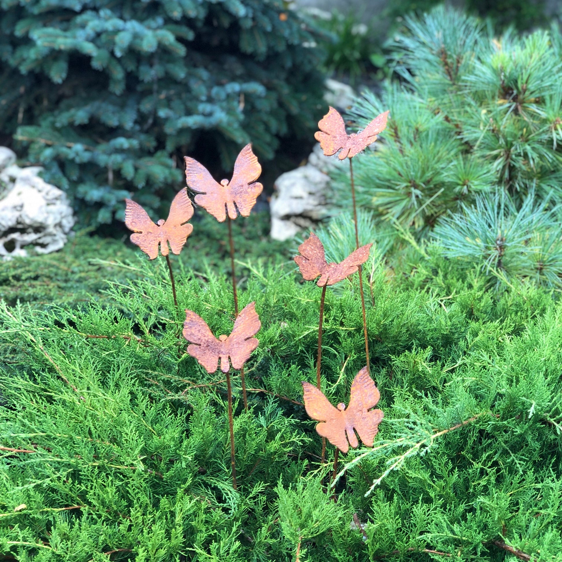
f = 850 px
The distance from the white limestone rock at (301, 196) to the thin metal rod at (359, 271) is 0.901m.
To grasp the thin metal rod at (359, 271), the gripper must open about 0.004m.
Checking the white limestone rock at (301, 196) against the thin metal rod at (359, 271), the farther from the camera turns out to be the white limestone rock.
